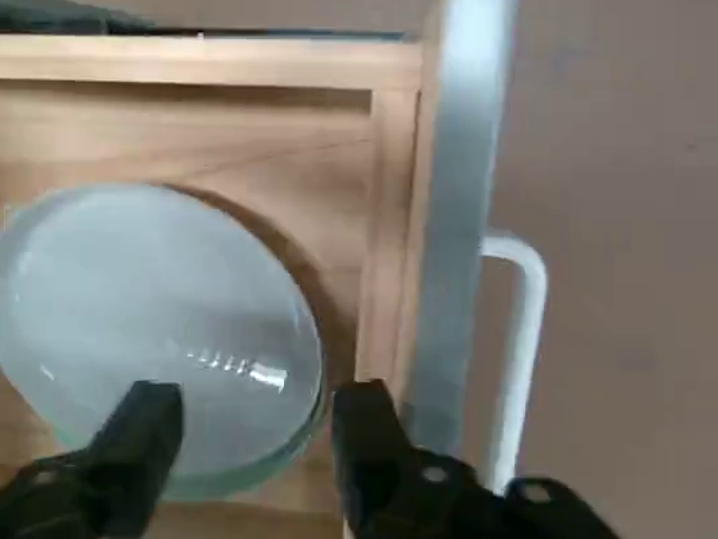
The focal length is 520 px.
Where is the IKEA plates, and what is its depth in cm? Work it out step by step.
Pixel: (149, 318)
Edges: (45, 196), (267, 476)
Size in pixels = sqrt((267 - 45)**2 + (476 - 196)**2) = 357 px
True size ~ 18.9 cm
Depth = focal length * true size / size in pixels = 520 * 18.9 / 357 = 27.5 cm
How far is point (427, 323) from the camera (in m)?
0.142
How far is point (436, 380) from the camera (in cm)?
14.7
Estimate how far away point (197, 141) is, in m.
0.269
